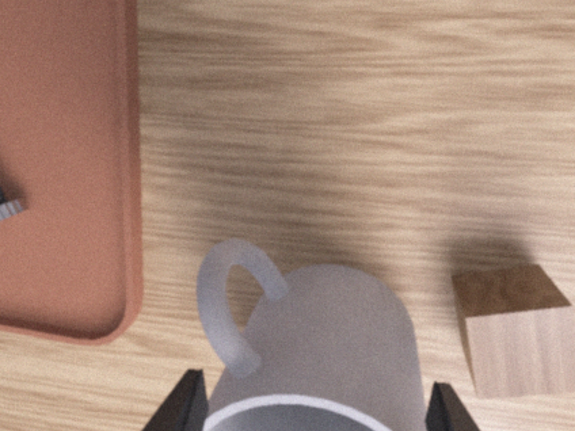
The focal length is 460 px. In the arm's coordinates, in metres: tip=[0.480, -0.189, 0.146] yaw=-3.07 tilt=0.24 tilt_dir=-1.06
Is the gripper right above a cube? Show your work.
Cube: pixel (516, 332)
Where the gripper would land: (341, 256)
Error right in the picture ≈ 0.067 m
Error up in the picture ≈ -0.010 m
Picture right, in the arm's axes = (cos(yaw), sin(yaw)) = (cos(-3.07), sin(-3.07)) = (-0.997, -0.072)
Picture up, in the arm's axes = (-sin(yaw), cos(yaw)) = (0.072, -0.997)
Move = error right × picture right + error up × picture up = 0.067 × (-0.997, -0.072) + (-0.010) × (0.072, -0.997) = (-0.068, 0.005) m
New position = tip + move = (0.480, -0.189) + (-0.068, 0.005) = (0.412, -0.184) m
Distance to move = √((-0.068)² + 0.005²) = 0.068 m
Lined up (within 0.02 m)? 0.068 ≥ 0.02, so no
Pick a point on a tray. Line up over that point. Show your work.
Tray: pixel (30, 94)
Where the gripper would land: (341, 256)
Error right in the picture ≈ -0.146 m
Error up in the picture ≈ 0.069 m
Picture right, in the arm's axes = (cos(yaw), sin(yaw)) = (cos(-3.07), sin(-3.07)) = (-0.997, -0.072)
Picture up, in the arm's axes = (-sin(yaw), cos(yaw)) = (0.072, -0.997)
Move = error right × picture right + error up × picture up = -0.146 × (-0.997, -0.072) + 0.069 × (0.072, -0.997) = (0.151, -0.058) m
New position = tip + move = (0.480, -0.189) + (0.151, -0.058) = (0.631, -0.247) m
Distance to move = √(0.151² + (-0.058)²) = 0.162 m
Lined up before the move (within 0.02 m)? 0.162 ≥ 0.02, so no
